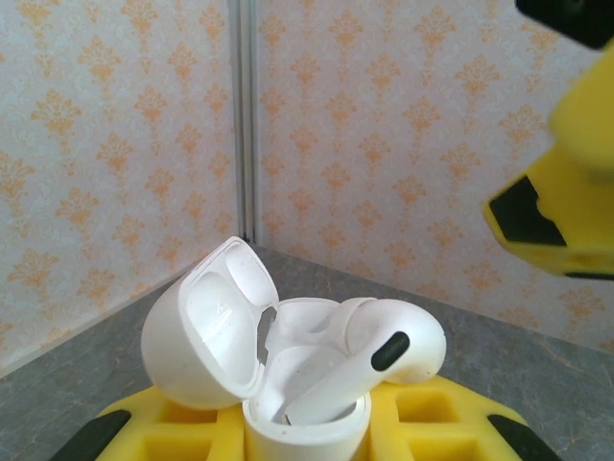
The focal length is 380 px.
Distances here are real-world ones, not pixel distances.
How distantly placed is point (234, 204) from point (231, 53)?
0.295m

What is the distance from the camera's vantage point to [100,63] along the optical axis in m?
0.498

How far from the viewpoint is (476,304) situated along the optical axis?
65.1 centimetres

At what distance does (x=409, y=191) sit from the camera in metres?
0.645

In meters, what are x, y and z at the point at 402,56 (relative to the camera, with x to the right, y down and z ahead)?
(0.154, -0.270, 0.578)

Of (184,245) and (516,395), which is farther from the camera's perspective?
(184,245)

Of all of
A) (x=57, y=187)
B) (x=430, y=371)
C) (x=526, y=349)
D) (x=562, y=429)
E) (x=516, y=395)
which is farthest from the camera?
(x=526, y=349)

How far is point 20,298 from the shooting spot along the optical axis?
0.479 metres

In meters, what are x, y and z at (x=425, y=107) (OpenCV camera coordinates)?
(0.192, -0.193, 0.586)

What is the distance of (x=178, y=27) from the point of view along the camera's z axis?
1.928ft

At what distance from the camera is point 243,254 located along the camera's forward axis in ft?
0.321

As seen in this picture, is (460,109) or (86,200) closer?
(86,200)

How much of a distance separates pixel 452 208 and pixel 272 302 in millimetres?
583

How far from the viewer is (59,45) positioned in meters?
0.452

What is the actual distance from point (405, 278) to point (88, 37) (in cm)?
61.6

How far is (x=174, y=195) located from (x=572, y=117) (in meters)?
0.653

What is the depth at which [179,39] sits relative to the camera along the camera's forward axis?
59.5 cm
